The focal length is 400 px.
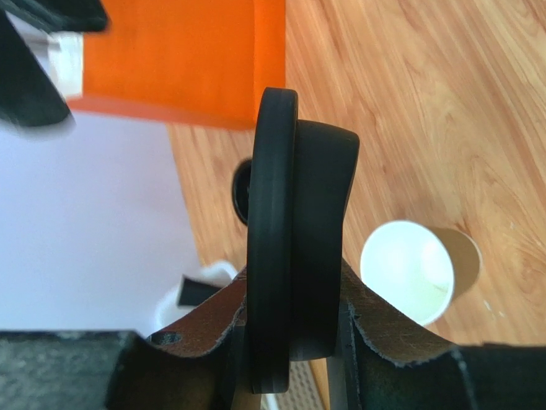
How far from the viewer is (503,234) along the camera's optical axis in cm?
35.2

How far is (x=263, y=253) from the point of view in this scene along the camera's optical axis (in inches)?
3.26

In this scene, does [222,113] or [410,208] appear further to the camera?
[222,113]

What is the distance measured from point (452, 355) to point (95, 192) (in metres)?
0.753

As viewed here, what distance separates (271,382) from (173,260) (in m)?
0.681

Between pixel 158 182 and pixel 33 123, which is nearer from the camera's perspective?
pixel 33 123

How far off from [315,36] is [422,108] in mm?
193

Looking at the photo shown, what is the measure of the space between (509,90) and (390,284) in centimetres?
20.5

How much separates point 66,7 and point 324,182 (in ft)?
0.215

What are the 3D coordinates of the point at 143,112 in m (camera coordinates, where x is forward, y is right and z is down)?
(0.475, -0.148, -0.106)

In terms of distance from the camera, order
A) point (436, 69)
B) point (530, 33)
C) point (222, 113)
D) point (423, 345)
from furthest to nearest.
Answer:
point (222, 113), point (436, 69), point (530, 33), point (423, 345)

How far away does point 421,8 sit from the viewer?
409 mm

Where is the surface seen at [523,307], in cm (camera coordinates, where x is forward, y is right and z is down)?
(34.0, 22.3, 9.1)

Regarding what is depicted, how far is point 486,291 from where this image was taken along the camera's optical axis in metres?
0.365

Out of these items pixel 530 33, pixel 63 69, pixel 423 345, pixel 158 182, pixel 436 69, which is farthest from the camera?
pixel 158 182

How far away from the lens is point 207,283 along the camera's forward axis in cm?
54.1

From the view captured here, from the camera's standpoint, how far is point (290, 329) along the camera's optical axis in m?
0.086

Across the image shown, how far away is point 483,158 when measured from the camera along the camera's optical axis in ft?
1.196

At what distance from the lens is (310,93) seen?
1.759 ft

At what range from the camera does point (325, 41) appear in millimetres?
514

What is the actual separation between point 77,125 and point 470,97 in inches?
25.90

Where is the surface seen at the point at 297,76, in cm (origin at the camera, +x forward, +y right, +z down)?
(55.4, 3.5, -17.6)

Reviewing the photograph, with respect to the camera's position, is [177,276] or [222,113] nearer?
[222,113]
